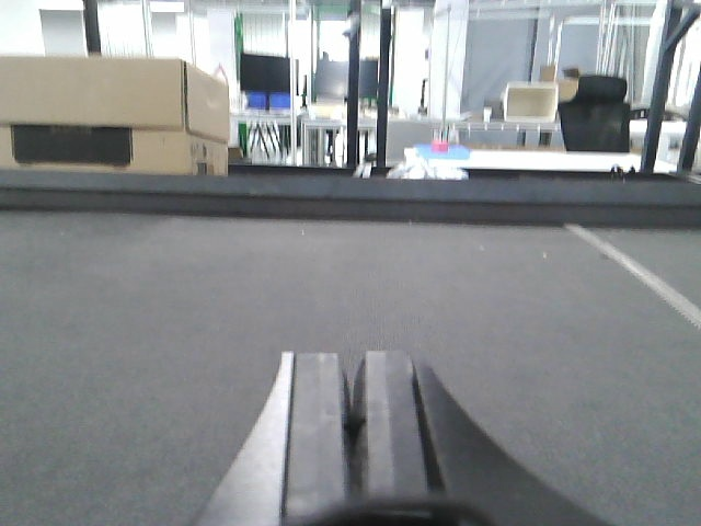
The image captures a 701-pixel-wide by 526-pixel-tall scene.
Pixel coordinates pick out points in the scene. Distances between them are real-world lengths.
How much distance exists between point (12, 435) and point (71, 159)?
89.5cm

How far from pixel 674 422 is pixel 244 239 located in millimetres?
658

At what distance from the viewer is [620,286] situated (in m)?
0.69

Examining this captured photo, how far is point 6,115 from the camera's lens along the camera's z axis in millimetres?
1058

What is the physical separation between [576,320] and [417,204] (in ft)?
1.63

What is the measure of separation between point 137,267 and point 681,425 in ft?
2.14

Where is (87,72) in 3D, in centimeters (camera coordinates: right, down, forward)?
(-49.8, -32.8, 103.2)

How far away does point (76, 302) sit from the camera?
0.63m

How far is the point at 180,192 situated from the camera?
1052 millimetres

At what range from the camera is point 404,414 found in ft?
0.30

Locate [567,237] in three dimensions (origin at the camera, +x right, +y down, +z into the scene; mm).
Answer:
(366, -14, 915)

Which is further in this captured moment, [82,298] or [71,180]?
[71,180]

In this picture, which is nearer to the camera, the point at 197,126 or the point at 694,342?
the point at 694,342

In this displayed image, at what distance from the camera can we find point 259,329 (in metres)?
0.56

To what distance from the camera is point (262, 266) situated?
29.61 inches

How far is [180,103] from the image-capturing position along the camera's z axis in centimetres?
108.8

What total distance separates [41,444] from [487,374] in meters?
0.35

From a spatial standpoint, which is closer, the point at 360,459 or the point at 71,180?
the point at 360,459

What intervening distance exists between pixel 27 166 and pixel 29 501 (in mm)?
983

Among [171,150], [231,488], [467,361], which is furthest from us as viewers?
[171,150]

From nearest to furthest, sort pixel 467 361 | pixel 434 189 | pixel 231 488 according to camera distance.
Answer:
1. pixel 231 488
2. pixel 467 361
3. pixel 434 189

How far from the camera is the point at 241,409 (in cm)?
41.7

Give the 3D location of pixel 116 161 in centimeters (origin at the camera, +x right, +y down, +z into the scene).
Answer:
(-50.7, -18.3, 118.2)
